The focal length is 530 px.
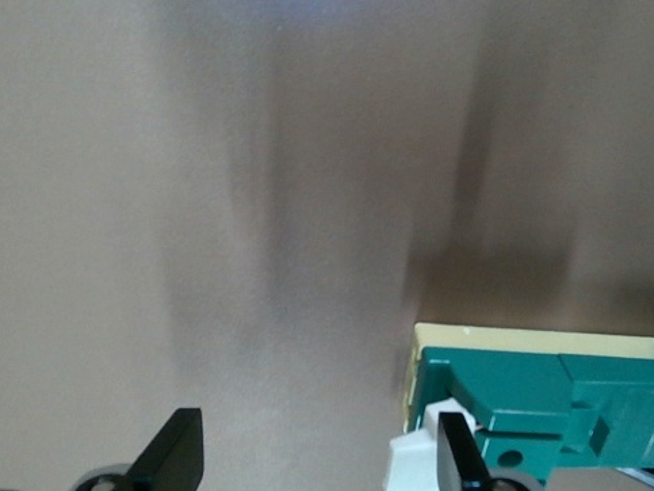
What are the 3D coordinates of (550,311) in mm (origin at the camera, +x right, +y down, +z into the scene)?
(86, 25, 196)

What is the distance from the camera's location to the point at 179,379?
0.697 feet

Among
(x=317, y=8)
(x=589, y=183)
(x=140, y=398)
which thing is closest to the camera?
(x=317, y=8)

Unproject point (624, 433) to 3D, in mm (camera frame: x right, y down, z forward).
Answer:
(110, 69, 186)

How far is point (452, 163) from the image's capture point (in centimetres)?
17.2

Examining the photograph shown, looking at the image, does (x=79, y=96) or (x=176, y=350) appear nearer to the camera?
(x=79, y=96)

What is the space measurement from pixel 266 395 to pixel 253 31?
13.8cm

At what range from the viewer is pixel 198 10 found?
154mm

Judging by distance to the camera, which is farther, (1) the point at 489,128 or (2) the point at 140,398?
(2) the point at 140,398

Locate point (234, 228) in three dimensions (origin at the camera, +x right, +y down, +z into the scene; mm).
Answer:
(-32, -6, 184)

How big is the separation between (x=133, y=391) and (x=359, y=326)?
96mm

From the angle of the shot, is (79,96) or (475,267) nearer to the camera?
(79,96)

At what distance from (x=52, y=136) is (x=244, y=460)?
0.496 ft

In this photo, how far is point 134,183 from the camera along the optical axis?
177 mm

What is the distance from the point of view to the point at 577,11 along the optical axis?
0.15 m

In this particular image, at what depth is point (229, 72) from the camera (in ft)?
0.53

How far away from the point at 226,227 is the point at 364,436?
11.0 cm

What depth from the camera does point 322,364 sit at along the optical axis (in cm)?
20.8

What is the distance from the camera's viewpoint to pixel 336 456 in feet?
0.75

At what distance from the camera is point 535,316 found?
197 millimetres

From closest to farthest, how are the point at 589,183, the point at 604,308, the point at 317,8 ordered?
1. the point at 317,8
2. the point at 589,183
3. the point at 604,308

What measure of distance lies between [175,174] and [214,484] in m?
0.14

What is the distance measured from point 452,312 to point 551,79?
8.9 centimetres
